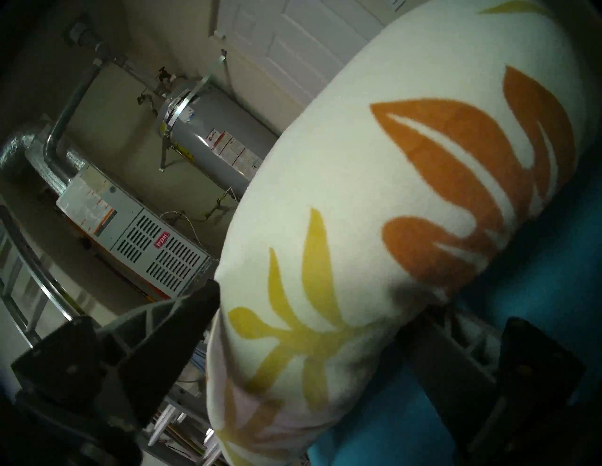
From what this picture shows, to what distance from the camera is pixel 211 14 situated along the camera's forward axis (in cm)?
117.1

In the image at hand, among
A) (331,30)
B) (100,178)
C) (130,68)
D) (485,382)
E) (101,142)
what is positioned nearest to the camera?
(485,382)

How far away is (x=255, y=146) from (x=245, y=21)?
0.812 m

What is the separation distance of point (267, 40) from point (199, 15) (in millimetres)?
562

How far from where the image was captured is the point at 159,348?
66 millimetres

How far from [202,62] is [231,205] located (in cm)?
120.4

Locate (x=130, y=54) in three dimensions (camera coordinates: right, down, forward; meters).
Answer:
(-1.802, -1.884, 1.916)

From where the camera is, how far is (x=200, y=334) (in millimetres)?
91

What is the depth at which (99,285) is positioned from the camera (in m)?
1.317

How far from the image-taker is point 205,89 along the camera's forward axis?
1.632 meters

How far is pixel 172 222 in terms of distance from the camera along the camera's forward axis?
146.1 centimetres

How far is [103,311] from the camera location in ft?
3.814

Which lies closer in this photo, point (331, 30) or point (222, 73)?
point (331, 30)

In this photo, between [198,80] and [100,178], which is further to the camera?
[198,80]

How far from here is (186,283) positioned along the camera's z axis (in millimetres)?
1363

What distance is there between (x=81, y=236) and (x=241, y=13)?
2.028 meters

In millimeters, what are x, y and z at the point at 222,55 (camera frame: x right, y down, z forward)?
(-546, -1245, 1444)

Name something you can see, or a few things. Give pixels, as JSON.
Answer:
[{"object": "cream floral pillow", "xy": [391, 163]}]
